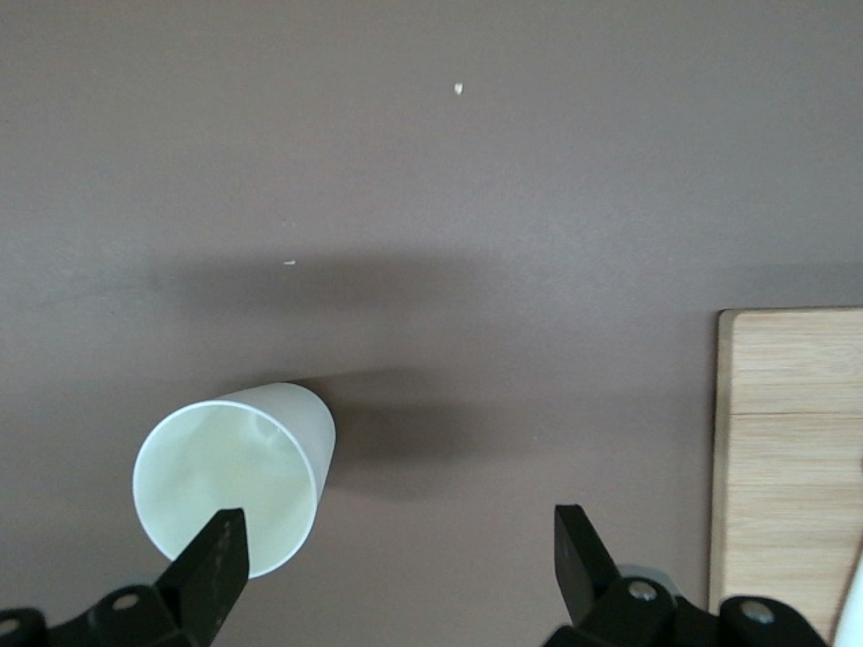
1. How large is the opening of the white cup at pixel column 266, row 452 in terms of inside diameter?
About 2.8 inches.
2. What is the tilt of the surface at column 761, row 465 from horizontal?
About 0°.
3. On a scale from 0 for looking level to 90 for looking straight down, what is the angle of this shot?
About 83°.
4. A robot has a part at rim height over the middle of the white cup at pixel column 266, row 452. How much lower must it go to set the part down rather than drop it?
About 3.0 inches.
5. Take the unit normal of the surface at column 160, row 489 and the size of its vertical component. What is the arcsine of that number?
About 11°.
